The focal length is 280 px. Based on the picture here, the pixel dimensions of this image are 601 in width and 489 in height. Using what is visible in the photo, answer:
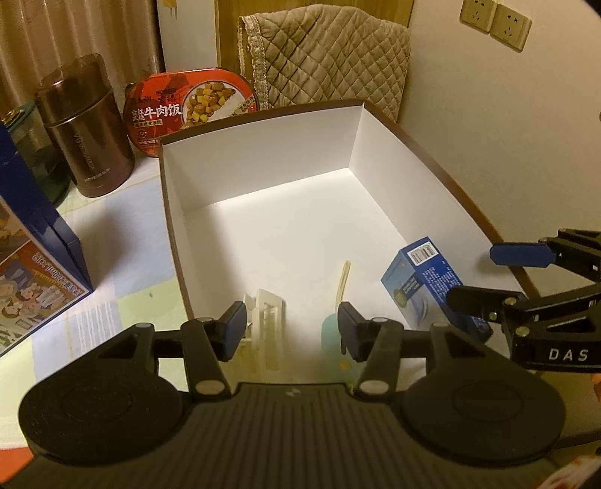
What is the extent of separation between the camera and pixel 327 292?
0.28 metres

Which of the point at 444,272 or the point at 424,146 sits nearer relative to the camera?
the point at 444,272

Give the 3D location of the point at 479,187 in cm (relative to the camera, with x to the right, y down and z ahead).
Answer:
(48.1, -13.3, 60.2)

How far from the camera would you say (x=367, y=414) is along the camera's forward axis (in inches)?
1.99

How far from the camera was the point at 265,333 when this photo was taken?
225mm

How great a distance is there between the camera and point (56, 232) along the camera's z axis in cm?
22.2

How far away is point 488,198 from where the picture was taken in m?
0.59

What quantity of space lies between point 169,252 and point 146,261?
0.03 metres

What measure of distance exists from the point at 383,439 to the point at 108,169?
1.393 feet

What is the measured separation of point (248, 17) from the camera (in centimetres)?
34.5

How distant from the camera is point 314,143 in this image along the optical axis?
13.04 inches

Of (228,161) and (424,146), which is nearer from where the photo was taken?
(228,161)

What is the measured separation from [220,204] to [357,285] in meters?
0.19

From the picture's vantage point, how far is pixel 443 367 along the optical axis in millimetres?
62

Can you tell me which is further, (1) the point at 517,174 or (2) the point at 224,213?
(1) the point at 517,174

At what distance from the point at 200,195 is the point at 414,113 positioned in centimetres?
64.9

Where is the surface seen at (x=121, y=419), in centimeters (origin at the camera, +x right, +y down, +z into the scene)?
(-3.7, 3.9, 4.3)

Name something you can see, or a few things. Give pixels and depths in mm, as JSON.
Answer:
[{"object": "red instant beef-rice meal box", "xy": [192, 107], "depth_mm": 348}, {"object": "white-lined cardboard box", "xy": [263, 157], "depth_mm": 318}, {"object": "brown thermos", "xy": [84, 128], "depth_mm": 268}, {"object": "table", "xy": [123, 240], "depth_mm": 306}]
